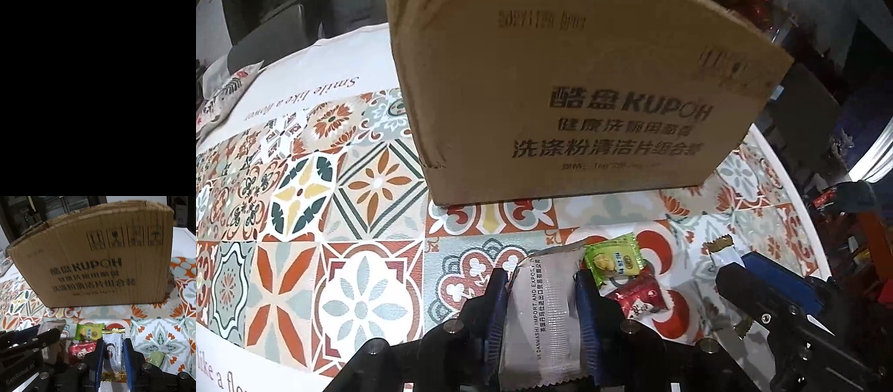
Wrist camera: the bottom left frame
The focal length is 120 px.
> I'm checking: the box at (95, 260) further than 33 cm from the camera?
no
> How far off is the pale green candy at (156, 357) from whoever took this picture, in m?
Around 0.136 m.
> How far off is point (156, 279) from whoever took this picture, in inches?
I'd say 6.2 in.
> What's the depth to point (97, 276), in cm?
17.1 cm from the camera.
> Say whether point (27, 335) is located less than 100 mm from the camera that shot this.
no
